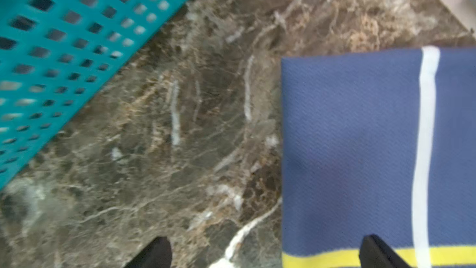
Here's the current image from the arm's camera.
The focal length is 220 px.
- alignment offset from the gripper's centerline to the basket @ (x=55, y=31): left 9.5 cm, then up 8.0 cm
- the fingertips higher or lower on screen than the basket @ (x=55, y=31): lower
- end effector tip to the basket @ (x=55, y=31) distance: 13.1 cm
